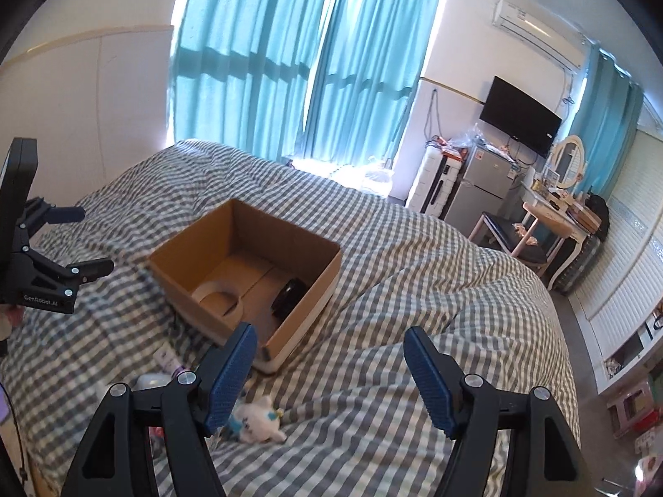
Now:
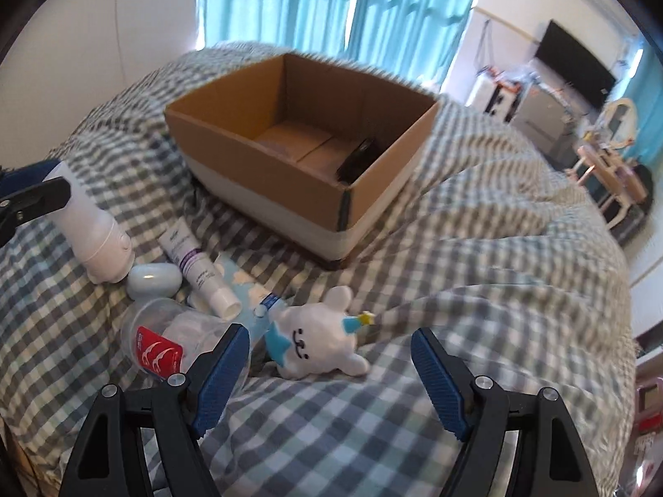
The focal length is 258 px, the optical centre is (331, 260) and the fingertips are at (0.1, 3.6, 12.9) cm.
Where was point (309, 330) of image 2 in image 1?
[250, 419]
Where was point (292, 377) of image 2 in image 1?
[246, 442]
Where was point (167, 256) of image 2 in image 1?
[161, 368]
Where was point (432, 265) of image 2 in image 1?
[334, 374]
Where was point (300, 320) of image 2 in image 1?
[245, 412]
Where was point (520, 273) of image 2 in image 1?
[399, 374]
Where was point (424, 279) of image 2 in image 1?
[328, 384]
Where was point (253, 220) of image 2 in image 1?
[216, 342]
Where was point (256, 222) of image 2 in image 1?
[218, 344]
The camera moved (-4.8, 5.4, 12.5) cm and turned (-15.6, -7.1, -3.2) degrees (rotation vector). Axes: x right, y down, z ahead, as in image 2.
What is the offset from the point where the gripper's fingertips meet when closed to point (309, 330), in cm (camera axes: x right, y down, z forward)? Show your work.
In image 1: (250, 419)
Lens distortion: too large to triangulate
Depth ≈ 14.4 cm
Right of the camera = (x − centre x) × depth / focal length = (309 − 331) × 14.4 / 258 = -1.2 cm
Down from the camera = (y − centre y) × depth / focal length = (330 − 260) × 14.4 / 258 = 3.9 cm
Offset = (right, down, depth) − fingertips = (-1.2, 3.9, 14.4) − (0.1, 3.6, 12.9) = (-1.3, 0.3, 1.5) cm
Between the fingers? maybe
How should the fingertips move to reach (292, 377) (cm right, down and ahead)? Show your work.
In image 1: (246, 442)
Lens distortion: too large to triangulate
Depth ≈ 15.2 cm
Right of the camera ≈ -2.5 cm
Down from the camera ≈ 7.6 cm
Offset = (right, down, depth) − fingertips = (-2.5, 7.6, 15.2) − (0.1, 3.6, 12.9) = (-2.6, 4.0, 2.3) cm
Between the fingers? no
